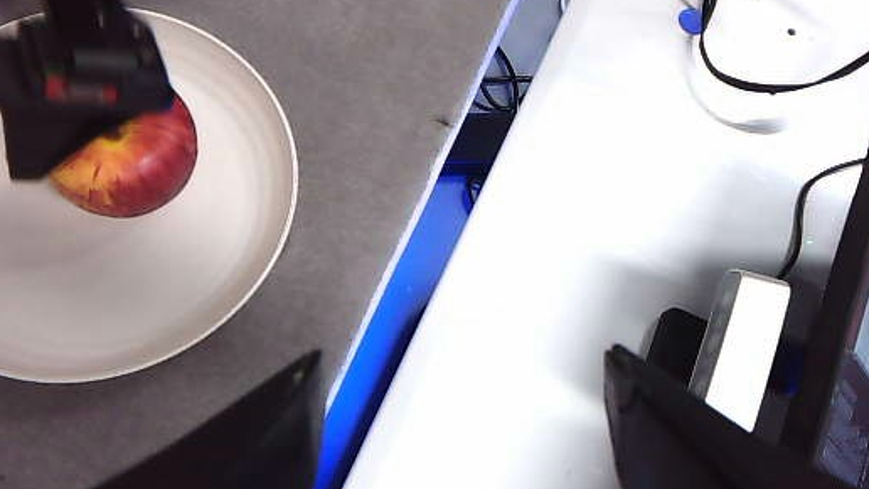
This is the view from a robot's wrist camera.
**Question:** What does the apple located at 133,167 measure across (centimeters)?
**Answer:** About 4.3 cm across.

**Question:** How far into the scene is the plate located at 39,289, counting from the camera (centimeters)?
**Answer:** I'd say 37.8 cm.

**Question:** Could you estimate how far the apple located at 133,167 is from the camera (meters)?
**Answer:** Its depth is about 0.363 m.

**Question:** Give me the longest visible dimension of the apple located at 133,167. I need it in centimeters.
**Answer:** I'd put the apple located at 133,167 at 6.5 cm.

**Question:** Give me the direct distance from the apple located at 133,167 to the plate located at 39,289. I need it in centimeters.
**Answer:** It's about 8.0 cm.

